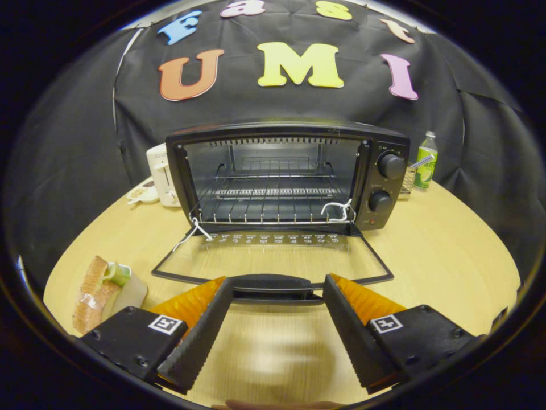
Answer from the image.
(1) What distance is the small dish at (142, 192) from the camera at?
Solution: 45.5 cm
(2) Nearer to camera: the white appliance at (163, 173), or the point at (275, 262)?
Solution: the point at (275, 262)
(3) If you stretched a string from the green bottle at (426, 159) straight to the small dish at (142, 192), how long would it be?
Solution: 75.9 cm
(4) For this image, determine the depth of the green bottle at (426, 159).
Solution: 31.2 cm
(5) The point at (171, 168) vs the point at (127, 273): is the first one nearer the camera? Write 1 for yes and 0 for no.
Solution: 0
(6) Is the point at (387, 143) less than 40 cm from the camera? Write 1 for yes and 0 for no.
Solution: 1
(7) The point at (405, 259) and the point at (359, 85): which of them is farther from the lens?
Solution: the point at (359, 85)
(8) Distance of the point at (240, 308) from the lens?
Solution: 18.7 cm
